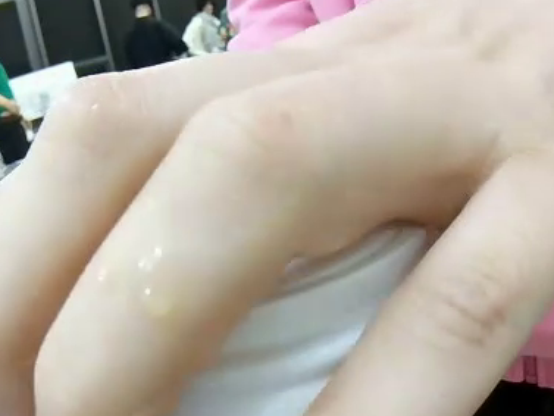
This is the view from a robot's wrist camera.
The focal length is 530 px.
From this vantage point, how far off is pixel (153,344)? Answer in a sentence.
Looking through the camera, pixel (153,344) is about 68mm away.
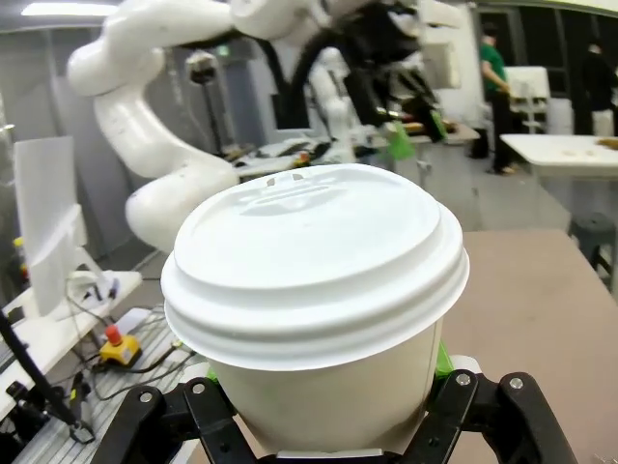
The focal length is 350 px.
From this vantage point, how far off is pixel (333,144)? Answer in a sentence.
Looking through the camera, pixel (333,144) is about 2040mm away.
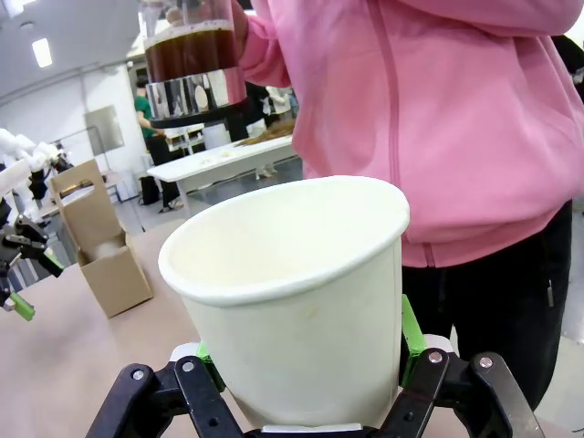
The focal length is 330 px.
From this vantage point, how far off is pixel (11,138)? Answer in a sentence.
Looking through the camera, pixel (11,138) is about 1733mm away.
